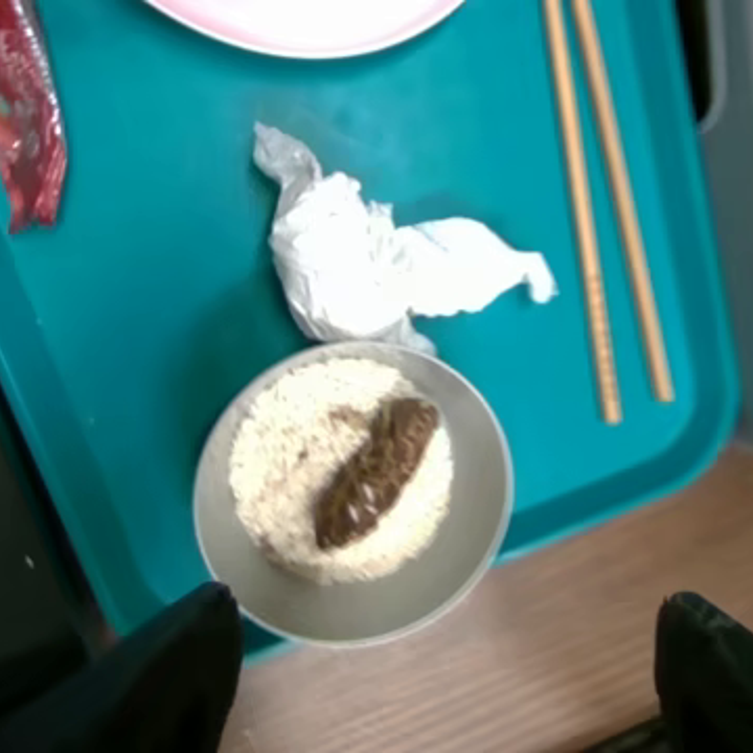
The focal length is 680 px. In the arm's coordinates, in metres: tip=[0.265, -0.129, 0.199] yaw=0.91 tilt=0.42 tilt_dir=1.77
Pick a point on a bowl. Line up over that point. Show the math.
Bowl: pixel (346, 613)
Spot straight below the gripper: (317, 397)
Gap right in the picture: about 0.009 m
Gap up in the picture: about -0.088 m
Picture right, in the arm's axes = (cos(yaw), sin(yaw)) = (cos(0.91), sin(0.91)) = (0.614, 0.790)
Picture up, in the arm's axes = (-sin(yaw), cos(yaw)) = (-0.790, 0.614)
Move = gap right * picture right + gap up * picture up = 0.009 * (0.614, 0.790) + (-0.088) * (-0.790, 0.614) = (0.075, -0.047) m
Goal = tip + move = (0.265, -0.129) + (0.075, -0.047) = (0.340, -0.176) m
Distance to move = sqrt(0.075^2 + (-0.047)^2) = 0.089 m
Lined up before the move (within 0.02 m)? 0.089 >= 0.02, so no
